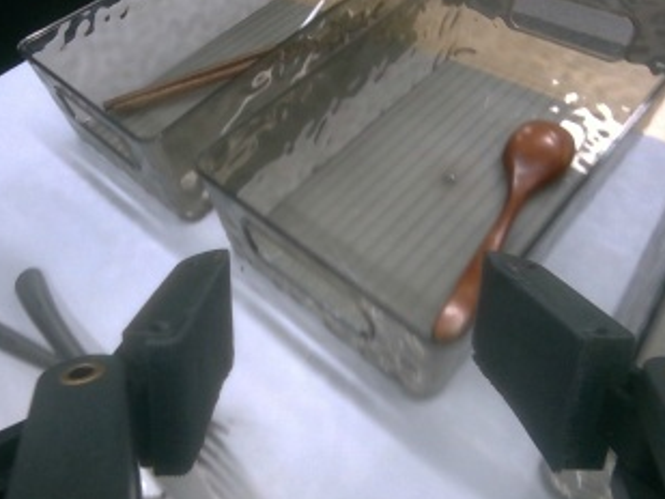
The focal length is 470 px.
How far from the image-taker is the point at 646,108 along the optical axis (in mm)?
240

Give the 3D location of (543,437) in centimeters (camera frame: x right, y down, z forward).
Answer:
(3.5, 3.2, 8.0)

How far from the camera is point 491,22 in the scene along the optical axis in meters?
0.352

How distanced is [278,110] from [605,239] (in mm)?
202

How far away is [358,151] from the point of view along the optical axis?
0.328 m

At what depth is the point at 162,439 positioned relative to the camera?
68 millimetres

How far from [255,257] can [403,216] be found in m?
0.097

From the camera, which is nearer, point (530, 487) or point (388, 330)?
point (388, 330)

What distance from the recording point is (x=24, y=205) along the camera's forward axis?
326 mm

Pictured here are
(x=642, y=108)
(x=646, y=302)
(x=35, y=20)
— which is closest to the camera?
(x=646, y=302)

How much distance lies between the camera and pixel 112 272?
0.951ft

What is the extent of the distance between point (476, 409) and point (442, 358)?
0.061m

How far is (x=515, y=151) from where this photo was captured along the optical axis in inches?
11.78

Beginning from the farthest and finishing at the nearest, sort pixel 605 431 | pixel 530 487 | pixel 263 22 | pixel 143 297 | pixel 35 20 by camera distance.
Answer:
pixel 35 20
pixel 263 22
pixel 143 297
pixel 530 487
pixel 605 431

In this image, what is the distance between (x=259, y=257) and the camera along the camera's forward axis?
254mm

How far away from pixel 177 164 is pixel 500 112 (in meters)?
0.226

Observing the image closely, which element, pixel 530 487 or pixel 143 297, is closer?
pixel 530 487

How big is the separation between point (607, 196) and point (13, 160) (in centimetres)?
42.3

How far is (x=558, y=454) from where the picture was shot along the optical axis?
0.250 feet

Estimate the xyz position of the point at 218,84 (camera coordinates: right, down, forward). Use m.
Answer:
(-0.094, -0.135, 0.381)

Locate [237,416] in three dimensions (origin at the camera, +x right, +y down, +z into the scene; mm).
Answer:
(-49, 85, 236)

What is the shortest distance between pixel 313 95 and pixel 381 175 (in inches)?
2.85

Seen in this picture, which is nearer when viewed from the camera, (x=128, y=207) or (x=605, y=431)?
(x=605, y=431)
